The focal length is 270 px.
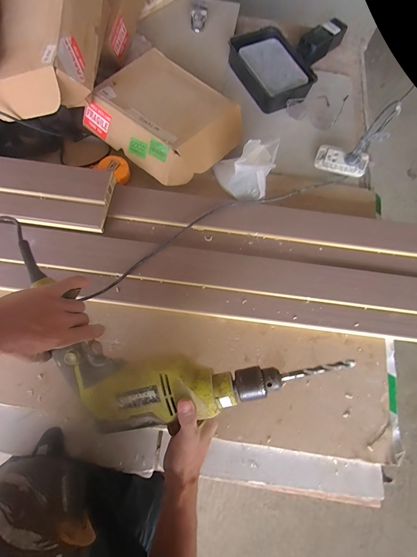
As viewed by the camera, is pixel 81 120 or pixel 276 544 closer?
pixel 81 120

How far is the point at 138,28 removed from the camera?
738 mm

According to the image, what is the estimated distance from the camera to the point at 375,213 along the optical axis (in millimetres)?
600

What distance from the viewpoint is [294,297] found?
50.4 cm

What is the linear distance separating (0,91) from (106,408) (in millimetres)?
639

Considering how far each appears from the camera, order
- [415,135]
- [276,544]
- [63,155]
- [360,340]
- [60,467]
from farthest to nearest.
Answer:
[415,135]
[276,544]
[63,155]
[360,340]
[60,467]

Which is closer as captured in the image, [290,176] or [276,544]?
[290,176]

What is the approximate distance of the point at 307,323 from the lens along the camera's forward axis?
0.494 metres

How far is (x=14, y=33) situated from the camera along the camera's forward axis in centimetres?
54.4

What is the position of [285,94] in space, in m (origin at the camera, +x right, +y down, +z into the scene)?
(0.192, -0.459, 0.673)

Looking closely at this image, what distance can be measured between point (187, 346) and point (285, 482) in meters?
0.268

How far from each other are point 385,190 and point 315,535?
2023 mm

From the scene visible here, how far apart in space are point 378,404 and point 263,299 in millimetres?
274

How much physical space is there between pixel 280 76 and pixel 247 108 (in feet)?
0.361

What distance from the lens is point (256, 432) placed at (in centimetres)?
45.1

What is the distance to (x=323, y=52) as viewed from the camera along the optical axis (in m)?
0.788

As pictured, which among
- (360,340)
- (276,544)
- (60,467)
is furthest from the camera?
(276,544)

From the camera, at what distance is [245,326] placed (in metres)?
0.493

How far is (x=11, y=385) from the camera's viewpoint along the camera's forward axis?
0.452 metres

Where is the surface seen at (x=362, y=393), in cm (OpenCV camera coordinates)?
(27.5, 20.5, 48.0)

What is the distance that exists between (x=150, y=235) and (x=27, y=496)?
0.408 meters

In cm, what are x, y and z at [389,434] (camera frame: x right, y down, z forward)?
(31.0, 26.7, 46.1)

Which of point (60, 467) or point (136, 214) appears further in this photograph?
point (136, 214)
